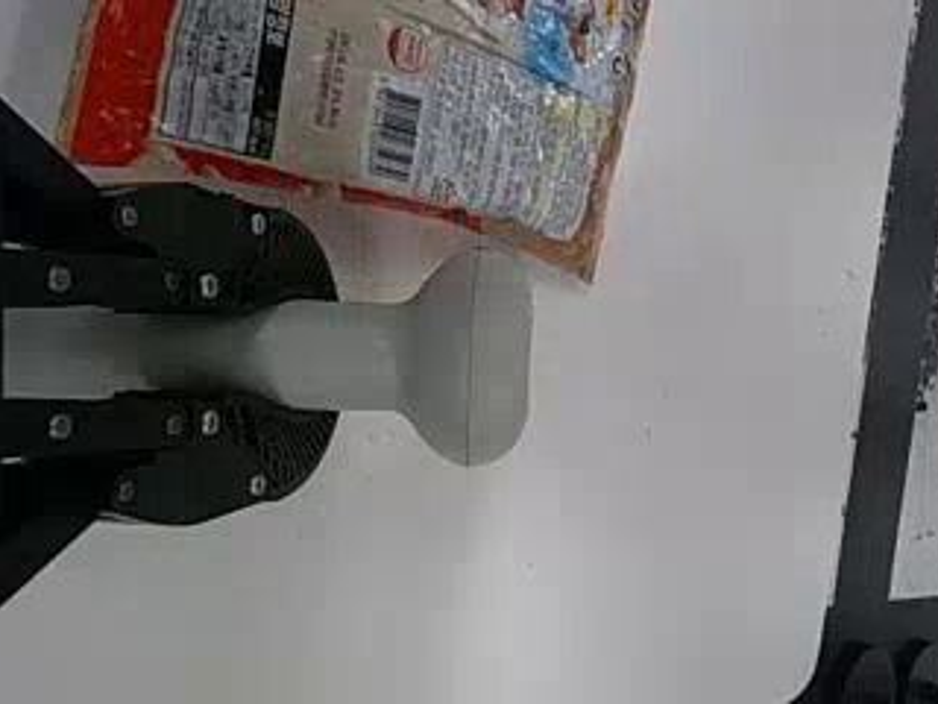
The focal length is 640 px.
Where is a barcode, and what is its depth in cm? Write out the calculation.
Location: (394, 139)
Edges: (387, 177), (402, 94)
Span in the image = √((402 − 387)² + (177 − 94)²) = 84 px
True span ≈ 3.1 cm
Depth = focal length × true span ÷ span in the image = 640 × 3.1 ÷ 84 = 23.6 cm
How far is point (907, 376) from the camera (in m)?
2.015
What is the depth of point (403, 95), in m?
0.233
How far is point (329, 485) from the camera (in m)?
0.269
